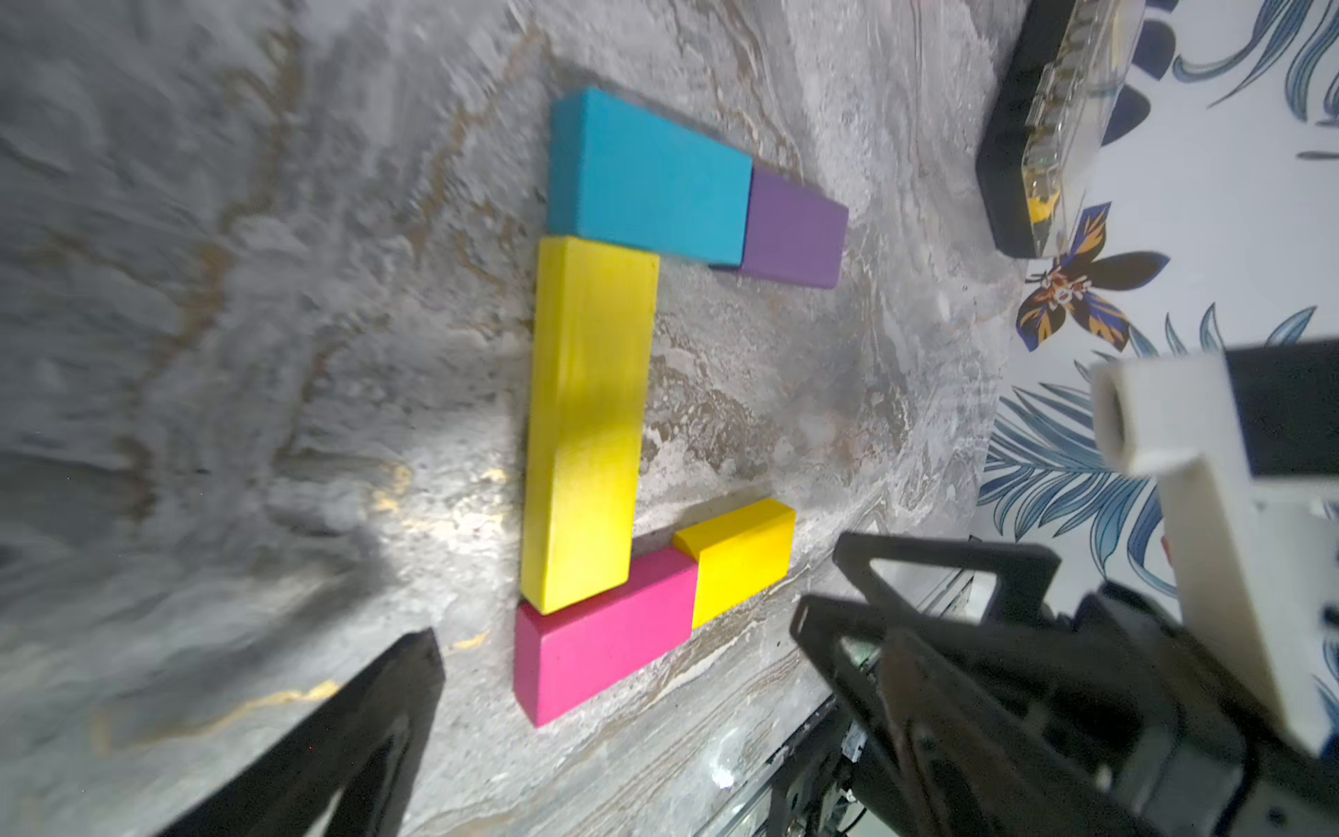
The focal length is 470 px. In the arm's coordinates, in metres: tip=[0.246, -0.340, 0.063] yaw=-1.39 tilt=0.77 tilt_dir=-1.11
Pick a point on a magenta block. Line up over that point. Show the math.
Magenta block: pixel (583, 646)
Going straight down, the gripper lands at: (561, 574)
Error right in the picture ≈ 0.005 m
Error up in the picture ≈ -0.024 m
Picture right, in the arm's axes = (cos(yaw), sin(yaw)) = (cos(-1.39), sin(-1.39)) = (0.180, -0.984)
Picture up, in the arm's axes = (-sin(yaw), cos(yaw)) = (0.984, 0.180)
Move = error right * picture right + error up * picture up = 0.005 * (0.180, -0.984) + (-0.024) * (0.984, 0.180) = (-0.023, -0.009) m
New position = tip + move = (0.246, -0.340) + (-0.023, -0.009) = (0.223, -0.349) m
Distance to move = sqrt((-0.023)^2 + (-0.009)^2) = 0.025 m
Lined up already (within 0.02 m)? 0.025 >= 0.02, so no
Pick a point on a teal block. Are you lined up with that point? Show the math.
Teal block: pixel (648, 187)
Going straight down, the gripper lands at: (561, 574)
Error right in the picture ≈ 0.030 m
Error up in the picture ≈ 0.090 m
Picture right, in the arm's axes = (cos(yaw), sin(yaw)) = (cos(-1.39), sin(-1.39)) = (0.180, -0.984)
Picture up, in the arm's axes = (-sin(yaw), cos(yaw)) = (0.984, 0.180)
Move = error right * picture right + error up * picture up = 0.030 * (0.180, -0.984) + 0.090 * (0.984, 0.180) = (0.094, -0.013) m
New position = tip + move = (0.246, -0.340) + (0.094, -0.013) = (0.340, -0.353) m
Distance to move = sqrt(0.094^2 + (-0.013)^2) = 0.095 m
Lined up (within 0.02 m)? 0.095 >= 0.02, so no
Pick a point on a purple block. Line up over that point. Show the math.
Purple block: pixel (797, 222)
Going straight down, the gripper lands at: (561, 574)
Error right in the picture ≈ 0.095 m
Error up in the picture ≈ 0.084 m
Picture right, in the arm's axes = (cos(yaw), sin(yaw)) = (cos(-1.39), sin(-1.39)) = (0.180, -0.984)
Picture up, in the arm's axes = (-sin(yaw), cos(yaw)) = (0.984, 0.180)
Move = error right * picture right + error up * picture up = 0.095 * (0.180, -0.984) + 0.084 * (0.984, 0.180) = (0.100, -0.078) m
New position = tip + move = (0.246, -0.340) + (0.100, -0.078) = (0.346, -0.418) m
Distance to move = sqrt(0.100^2 + (-0.078)^2) = 0.127 m
Lined up already (within 0.02 m)? 0.127 >= 0.02, so no
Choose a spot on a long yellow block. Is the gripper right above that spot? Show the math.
Long yellow block: pixel (597, 280)
Going straight down, the gripper lands at: (561, 574)
Error right in the picture ≈ 0.014 m
Error up in the picture ≈ 0.070 m
Picture right, in the arm's axes = (cos(yaw), sin(yaw)) = (cos(-1.39), sin(-1.39)) = (0.180, -0.984)
Picture up, in the arm's axes = (-sin(yaw), cos(yaw)) = (0.984, 0.180)
Move = error right * picture right + error up * picture up = 0.014 * (0.180, -0.984) + 0.070 * (0.984, 0.180) = (0.071, -0.001) m
New position = tip + move = (0.246, -0.340) + (0.071, -0.001) = (0.317, -0.341) m
Distance to move = sqrt(0.071^2 + (-0.001)^2) = 0.071 m
Lined up (within 0.02 m)? 0.071 >= 0.02, so no
